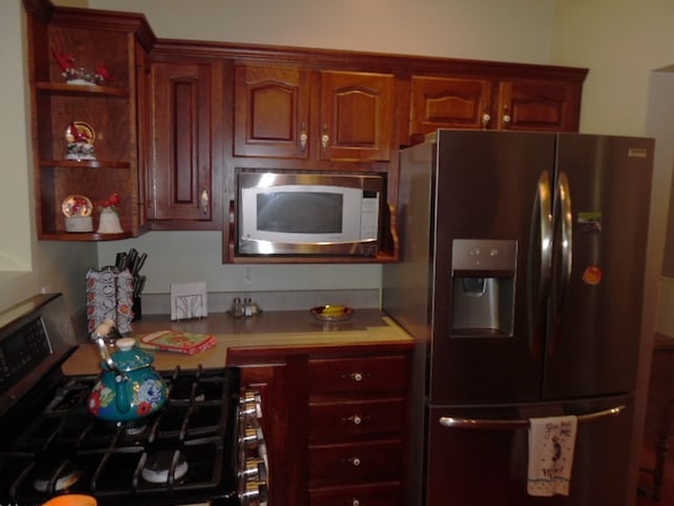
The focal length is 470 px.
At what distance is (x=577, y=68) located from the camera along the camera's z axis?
234cm

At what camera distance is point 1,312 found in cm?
140

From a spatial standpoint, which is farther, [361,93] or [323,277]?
[323,277]

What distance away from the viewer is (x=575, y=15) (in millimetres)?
2455

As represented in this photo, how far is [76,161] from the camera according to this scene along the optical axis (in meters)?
1.73

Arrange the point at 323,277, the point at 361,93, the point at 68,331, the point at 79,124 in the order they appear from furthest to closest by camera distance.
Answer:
the point at 323,277
the point at 361,93
the point at 79,124
the point at 68,331

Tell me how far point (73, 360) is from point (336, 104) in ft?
4.94

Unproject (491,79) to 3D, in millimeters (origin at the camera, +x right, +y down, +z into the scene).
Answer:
(748, -839, 2282)

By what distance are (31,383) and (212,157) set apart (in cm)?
119

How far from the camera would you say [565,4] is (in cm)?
253

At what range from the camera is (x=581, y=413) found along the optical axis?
6.24ft

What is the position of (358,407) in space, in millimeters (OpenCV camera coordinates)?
(92, 670, 2040)

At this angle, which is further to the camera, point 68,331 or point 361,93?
point 361,93

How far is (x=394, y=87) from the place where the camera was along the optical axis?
219 cm

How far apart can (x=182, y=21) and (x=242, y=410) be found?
1.91 meters

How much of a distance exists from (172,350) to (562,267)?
5.01 feet

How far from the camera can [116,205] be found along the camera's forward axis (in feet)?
6.41

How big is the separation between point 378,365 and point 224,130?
124 cm

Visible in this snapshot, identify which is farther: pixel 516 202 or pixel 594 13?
pixel 594 13

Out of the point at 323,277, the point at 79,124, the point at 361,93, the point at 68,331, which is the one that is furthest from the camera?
the point at 323,277

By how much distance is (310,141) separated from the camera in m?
2.16

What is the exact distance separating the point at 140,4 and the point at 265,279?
1465 mm

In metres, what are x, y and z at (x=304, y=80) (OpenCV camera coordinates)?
(-0.15, -0.78, 2.12)
